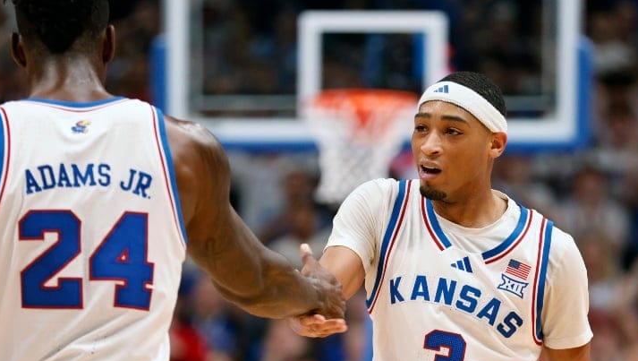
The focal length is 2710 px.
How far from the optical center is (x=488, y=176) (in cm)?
1062

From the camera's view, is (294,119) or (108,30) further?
(294,119)

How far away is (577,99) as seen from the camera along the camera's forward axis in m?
19.2

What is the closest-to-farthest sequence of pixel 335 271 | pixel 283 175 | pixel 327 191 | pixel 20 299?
pixel 20 299 < pixel 335 271 < pixel 327 191 < pixel 283 175

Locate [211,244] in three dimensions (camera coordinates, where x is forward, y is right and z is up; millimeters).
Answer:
(9486, -376, -226)

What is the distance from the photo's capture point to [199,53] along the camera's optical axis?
19.9 m

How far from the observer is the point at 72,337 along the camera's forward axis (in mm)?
8423

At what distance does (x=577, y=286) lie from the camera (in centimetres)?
1039

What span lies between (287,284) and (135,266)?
1559mm

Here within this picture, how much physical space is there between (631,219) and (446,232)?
51.1 feet

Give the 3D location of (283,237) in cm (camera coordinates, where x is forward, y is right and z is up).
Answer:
(2429, -32, -51)

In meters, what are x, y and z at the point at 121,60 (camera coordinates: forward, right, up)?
(26.92, -1.97, 1.19)

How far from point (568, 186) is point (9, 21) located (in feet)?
21.1

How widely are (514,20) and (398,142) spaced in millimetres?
2289

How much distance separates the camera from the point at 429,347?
1030 cm

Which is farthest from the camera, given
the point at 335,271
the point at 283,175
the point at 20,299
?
the point at 283,175

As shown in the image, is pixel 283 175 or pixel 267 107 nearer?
pixel 267 107

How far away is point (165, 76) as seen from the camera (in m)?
19.2

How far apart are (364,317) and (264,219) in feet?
9.79

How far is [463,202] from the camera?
1064cm

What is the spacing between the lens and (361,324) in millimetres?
22813

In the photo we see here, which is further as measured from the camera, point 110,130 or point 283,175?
point 283,175

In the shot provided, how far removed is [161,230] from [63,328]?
0.51 m
